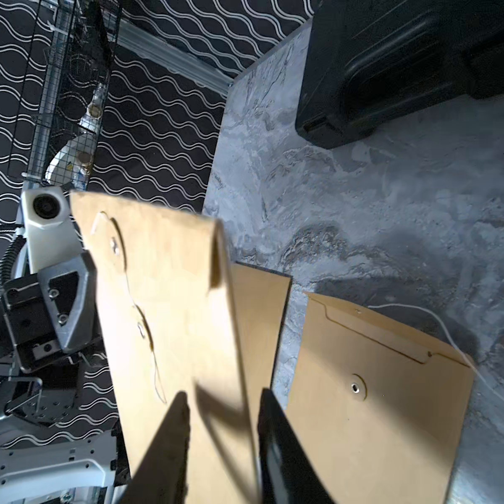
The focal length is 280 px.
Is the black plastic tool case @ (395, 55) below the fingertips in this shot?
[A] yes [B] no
B
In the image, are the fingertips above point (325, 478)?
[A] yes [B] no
A
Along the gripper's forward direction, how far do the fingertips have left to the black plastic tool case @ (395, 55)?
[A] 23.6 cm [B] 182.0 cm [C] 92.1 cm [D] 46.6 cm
A
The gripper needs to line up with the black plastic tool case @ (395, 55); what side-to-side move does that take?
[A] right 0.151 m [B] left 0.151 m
A
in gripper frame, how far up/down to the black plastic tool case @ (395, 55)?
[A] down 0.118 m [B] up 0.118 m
B
